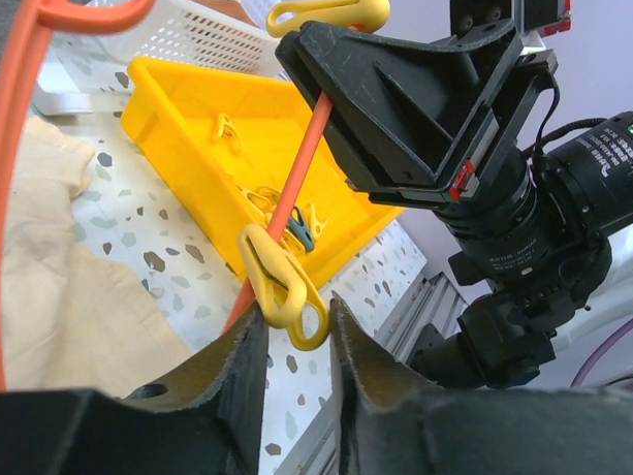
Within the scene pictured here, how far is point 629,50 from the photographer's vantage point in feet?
1.798

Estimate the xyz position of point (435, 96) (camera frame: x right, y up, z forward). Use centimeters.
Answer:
(5.5, 6.5, 18.5)

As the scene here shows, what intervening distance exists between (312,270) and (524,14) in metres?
0.293

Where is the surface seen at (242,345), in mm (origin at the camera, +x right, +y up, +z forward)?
(-18, -26, 99)

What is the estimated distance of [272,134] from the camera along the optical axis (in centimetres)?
57.2

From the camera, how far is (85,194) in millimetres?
296

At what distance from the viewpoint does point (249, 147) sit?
1.650 feet

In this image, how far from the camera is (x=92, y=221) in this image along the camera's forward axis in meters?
0.287

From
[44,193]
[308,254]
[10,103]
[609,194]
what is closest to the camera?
[10,103]

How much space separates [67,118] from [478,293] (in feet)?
2.174

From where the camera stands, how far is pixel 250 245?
14.2cm

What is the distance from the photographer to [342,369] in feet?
0.285

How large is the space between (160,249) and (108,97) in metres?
0.169

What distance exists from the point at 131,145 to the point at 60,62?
9.6 centimetres

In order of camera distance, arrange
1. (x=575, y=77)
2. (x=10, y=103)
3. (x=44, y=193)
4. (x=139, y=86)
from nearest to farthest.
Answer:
(x=10, y=103), (x=44, y=193), (x=139, y=86), (x=575, y=77)

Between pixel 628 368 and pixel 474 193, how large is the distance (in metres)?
0.618

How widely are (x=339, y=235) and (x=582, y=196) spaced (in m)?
0.335

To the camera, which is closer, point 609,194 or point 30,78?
point 30,78

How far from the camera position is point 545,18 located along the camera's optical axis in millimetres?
221

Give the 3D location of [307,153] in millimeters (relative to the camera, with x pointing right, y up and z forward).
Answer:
(-4, 33, 159)

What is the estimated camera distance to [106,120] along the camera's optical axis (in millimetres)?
358

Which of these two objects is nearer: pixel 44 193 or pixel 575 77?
pixel 44 193
